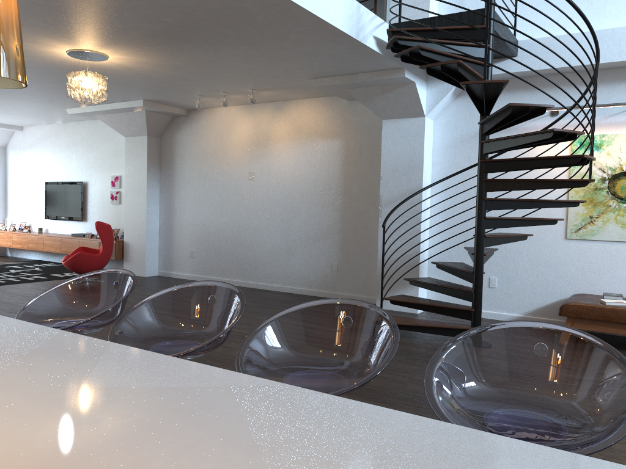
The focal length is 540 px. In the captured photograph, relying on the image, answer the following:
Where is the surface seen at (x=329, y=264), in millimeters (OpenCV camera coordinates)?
(242, 443, 8093)

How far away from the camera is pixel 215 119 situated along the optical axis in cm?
922

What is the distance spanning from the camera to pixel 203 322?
2260mm

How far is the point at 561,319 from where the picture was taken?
6.41 m

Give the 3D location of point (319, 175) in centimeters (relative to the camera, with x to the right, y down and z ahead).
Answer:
(10, -89, 815)

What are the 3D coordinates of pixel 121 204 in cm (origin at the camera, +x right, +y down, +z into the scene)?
(-372, -59, 1056)

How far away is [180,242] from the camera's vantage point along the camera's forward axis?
9.75 m

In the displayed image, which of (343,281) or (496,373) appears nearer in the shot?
(496,373)

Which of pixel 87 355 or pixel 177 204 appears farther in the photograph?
pixel 177 204

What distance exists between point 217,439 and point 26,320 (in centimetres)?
164

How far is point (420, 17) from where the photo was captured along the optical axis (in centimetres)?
693

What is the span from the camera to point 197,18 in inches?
190

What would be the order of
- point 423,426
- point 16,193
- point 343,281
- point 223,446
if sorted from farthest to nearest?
1. point 16,193
2. point 343,281
3. point 423,426
4. point 223,446

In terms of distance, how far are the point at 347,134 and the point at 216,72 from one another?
6.92 feet

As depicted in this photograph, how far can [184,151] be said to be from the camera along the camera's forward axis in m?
9.63

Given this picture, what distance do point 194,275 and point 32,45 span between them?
15.6 feet

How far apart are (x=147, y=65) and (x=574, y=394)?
6195 millimetres

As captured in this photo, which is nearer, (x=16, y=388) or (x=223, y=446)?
(x=223, y=446)

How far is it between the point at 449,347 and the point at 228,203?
25.5 feet

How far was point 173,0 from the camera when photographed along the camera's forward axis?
4404 millimetres

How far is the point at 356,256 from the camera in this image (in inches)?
309

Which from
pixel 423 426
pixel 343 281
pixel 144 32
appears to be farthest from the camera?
pixel 343 281

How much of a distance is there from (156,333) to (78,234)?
958cm
